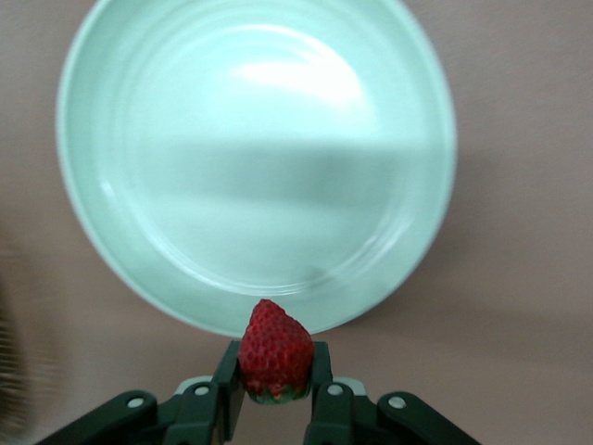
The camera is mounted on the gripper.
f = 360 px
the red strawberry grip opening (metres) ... 0.029
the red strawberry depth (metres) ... 0.133
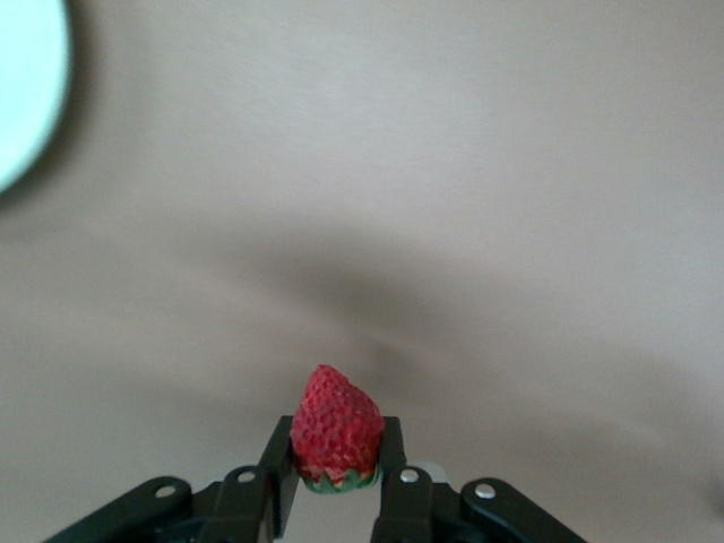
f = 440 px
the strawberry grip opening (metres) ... 0.029
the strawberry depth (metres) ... 0.133
